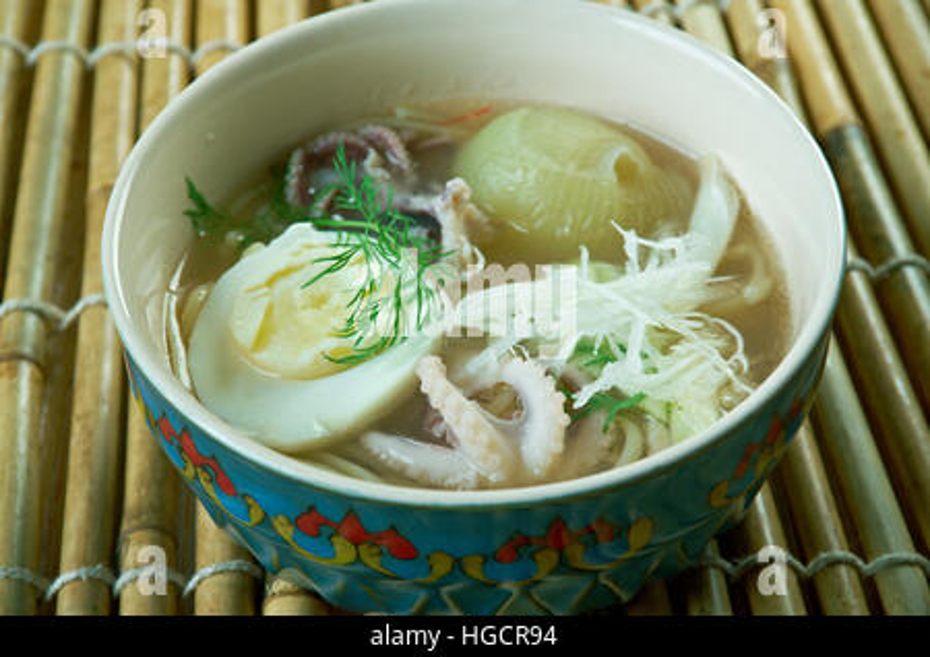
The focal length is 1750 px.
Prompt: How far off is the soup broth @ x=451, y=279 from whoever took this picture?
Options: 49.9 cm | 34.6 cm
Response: 34.6 cm

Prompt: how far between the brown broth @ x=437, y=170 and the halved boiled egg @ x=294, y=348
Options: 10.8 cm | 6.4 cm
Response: 6.4 cm

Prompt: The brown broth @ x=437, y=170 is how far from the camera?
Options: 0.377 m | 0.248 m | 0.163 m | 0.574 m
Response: 0.377 m

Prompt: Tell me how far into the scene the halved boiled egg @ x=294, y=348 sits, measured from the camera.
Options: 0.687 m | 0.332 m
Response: 0.332 m

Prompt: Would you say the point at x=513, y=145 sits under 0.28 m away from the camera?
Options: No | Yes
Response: No

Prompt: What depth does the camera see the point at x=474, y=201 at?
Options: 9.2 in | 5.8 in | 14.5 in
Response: 14.5 in

